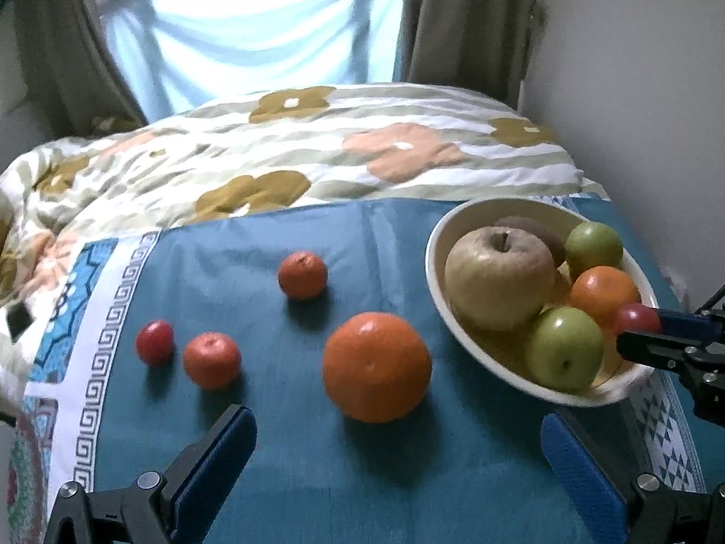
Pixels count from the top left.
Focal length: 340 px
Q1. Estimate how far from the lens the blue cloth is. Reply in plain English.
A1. Approximately 16 centimetres.

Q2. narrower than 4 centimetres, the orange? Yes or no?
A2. No.

